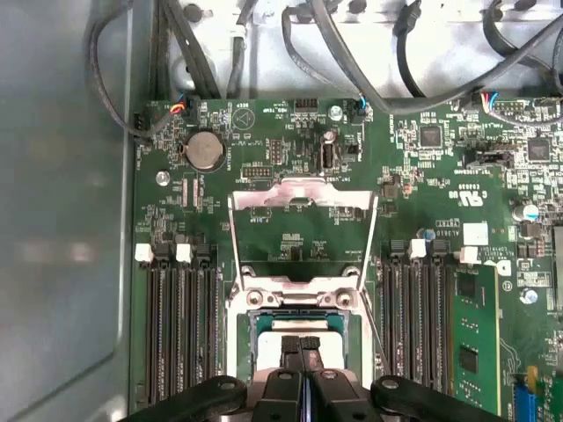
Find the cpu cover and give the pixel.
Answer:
[299,196]

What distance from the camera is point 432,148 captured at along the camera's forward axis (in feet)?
0.62

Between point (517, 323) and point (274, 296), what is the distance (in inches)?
5.07

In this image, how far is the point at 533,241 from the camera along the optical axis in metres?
0.18

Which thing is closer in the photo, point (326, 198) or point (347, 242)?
point (326, 198)

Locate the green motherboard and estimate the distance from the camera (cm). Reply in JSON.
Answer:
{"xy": [422, 176], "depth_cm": 18.7}

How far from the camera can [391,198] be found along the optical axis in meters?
0.19

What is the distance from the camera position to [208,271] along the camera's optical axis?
0.602 feet

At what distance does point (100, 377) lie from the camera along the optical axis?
160mm

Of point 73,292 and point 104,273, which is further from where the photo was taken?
point 104,273

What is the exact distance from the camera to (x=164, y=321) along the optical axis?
184 mm

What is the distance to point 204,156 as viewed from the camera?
185 mm

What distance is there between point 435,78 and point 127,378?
241 mm

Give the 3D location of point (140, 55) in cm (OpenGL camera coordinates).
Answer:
(-8.0, 9.1, -19.8)

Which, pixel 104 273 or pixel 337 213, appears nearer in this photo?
pixel 104 273

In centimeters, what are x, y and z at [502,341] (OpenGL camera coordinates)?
(11.7, -6.6, -18.1)

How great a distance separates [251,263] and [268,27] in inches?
5.59

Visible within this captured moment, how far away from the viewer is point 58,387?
132 millimetres

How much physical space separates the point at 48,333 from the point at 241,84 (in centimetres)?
15.9
